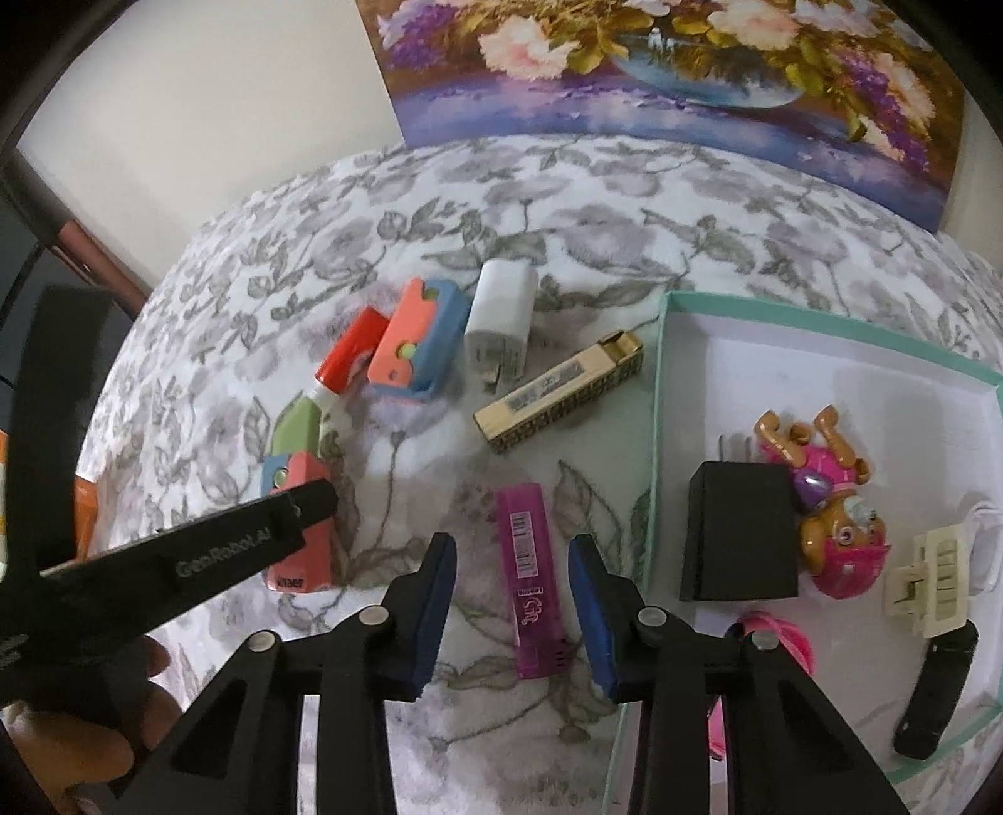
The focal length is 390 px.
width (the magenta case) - 0.019 meters.
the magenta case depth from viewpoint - 0.152 meters.
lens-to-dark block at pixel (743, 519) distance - 0.116 meters.
